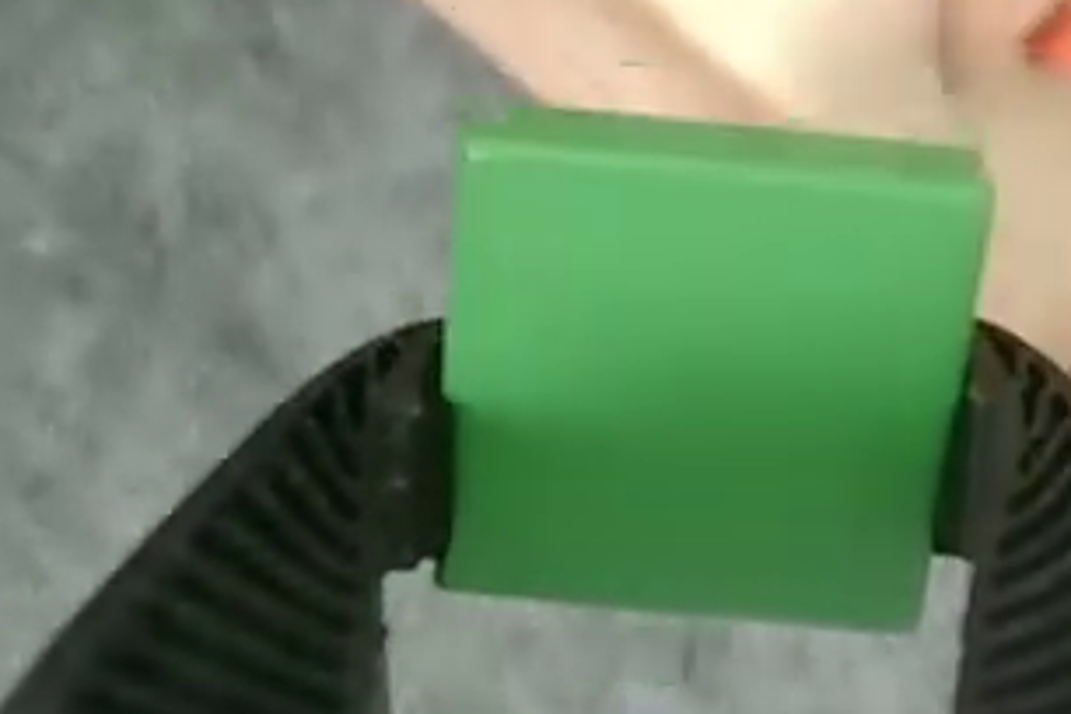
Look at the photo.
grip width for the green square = 1.5 in.
